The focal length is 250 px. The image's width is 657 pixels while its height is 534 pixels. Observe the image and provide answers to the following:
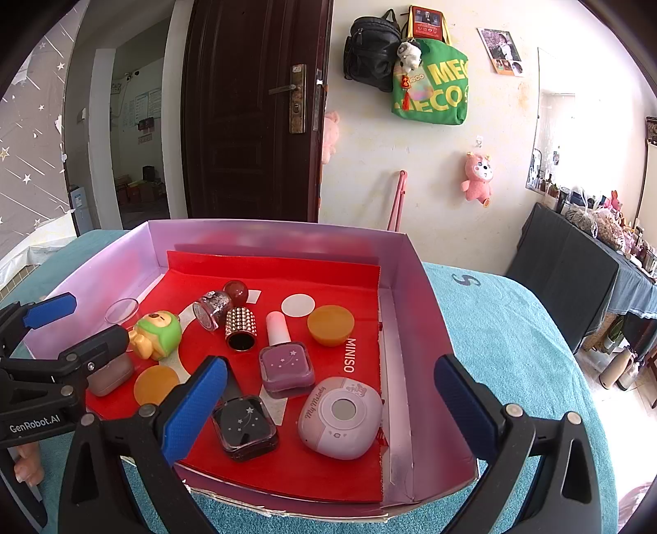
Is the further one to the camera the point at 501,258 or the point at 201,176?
the point at 501,258

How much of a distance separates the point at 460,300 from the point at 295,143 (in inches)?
29.66

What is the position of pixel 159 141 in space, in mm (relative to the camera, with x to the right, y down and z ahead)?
(-2654, -2254, 2788)

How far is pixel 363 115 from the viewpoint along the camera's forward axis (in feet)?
2.962

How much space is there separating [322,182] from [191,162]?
673 millimetres

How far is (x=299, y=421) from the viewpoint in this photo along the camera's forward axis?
0.126m

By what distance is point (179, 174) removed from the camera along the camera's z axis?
1.128 meters

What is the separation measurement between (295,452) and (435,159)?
3.856 ft

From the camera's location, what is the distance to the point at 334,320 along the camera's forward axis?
0.196 meters

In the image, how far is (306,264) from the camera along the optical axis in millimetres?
251

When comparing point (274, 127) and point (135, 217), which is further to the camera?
point (135, 217)

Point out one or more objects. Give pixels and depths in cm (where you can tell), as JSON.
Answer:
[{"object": "glitter bottle", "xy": [213, 308], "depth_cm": 19.2}, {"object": "dark bottle", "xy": [244, 426], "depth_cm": 11.7}, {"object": "box", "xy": [411, 288], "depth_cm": 19.4}, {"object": "purple polish bottle", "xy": [286, 364], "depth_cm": 15.6}, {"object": "dark side table", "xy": [574, 263]}, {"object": "studded gold cap", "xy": [241, 329], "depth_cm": 17.8}]

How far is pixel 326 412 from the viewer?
4.87 inches

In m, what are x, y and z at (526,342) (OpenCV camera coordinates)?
(0.210, 0.061, 0.202)

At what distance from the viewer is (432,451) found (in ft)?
0.335

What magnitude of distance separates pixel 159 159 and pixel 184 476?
438.4 centimetres

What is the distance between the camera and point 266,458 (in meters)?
0.118

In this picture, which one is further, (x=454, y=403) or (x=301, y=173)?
(x=301, y=173)
